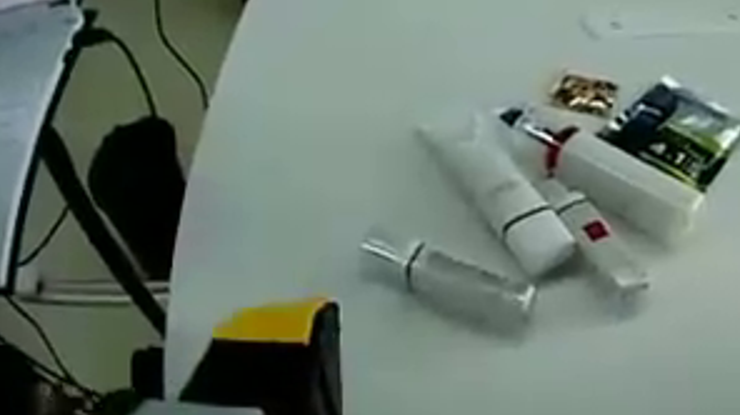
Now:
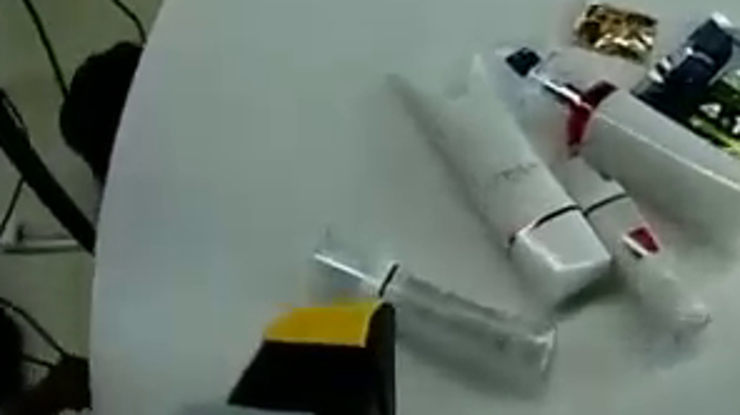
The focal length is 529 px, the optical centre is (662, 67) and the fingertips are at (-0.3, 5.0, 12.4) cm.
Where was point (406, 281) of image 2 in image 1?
[428, 255]
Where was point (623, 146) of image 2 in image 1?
[584, 169]
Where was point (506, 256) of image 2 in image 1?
[500, 240]
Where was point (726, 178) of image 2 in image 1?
[664, 193]
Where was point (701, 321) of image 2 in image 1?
[640, 285]
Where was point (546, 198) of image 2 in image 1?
[528, 203]
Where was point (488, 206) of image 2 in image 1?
[487, 209]
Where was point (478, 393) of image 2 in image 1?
[476, 336]
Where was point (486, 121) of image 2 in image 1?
[485, 155]
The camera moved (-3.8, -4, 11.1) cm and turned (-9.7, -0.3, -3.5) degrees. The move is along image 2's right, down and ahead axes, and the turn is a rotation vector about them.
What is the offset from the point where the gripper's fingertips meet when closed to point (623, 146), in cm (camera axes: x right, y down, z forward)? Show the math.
Match in image 1: (584, 169)
Lens distortion: small
Corrected for the turn = (584, 169) rotated by (9.7, 0.3, 3.5) degrees = (585, 73)
Shift in y = 73 − 146 = -73 px
Pixels from centre = 73 − 67 = 6 px
Depth = (focal length × move down − pixels from centre × move ahead) / shift = (529 × (-4) − 6 × 11.1) / (-73) = (-2116 − 66.6) / (-73) = -2182.6 / (-73) = 29.9 cm
Right of the camera = (x − centre x) × depth / focal length = (623 − 662) × 29.9 / 529 = -2.2 cm
Down from the camera = (y − centre y) × depth / focal length = (146 − 67) × 29.9 / 529 = 4.5 cm
From the fingertips = (right, down, depth) − fingertips = (-2.2, 4.5, 29.9) − (-0.3, 5.0, 12.4) = (-1.9, -0.5, 17.5) cm
Between the fingers? no
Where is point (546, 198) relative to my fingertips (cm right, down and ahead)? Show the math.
Match in image 1: (528, 203)
Lens distortion: small
Corrected for the turn = (528, 203) rotated by (9.7, 0.3, 3.5) degrees = (529, 103)
Shift in y = 103 − 198 = -95 px
Pixels from centre = 103 − 67 = 36 px
Depth = (focal length × move down − pixels from centre × move ahead) / shift = (529 × (-4) − 36 × 11.1) / (-95) = (-2116 − 399.6) / (-95) = -2515.6 / (-95) = 26.5 cm
Right of the camera ≈ -6.1 cm
Down from the camera ≈ 6.8 cm
From the fingertips = (right, down, depth) − fingertips = (-6.1, 6.8, 26.5) − (-0.3, 5.0, 12.4) = (-5.8, 1.8, 14.1) cm
Between the fingers? no
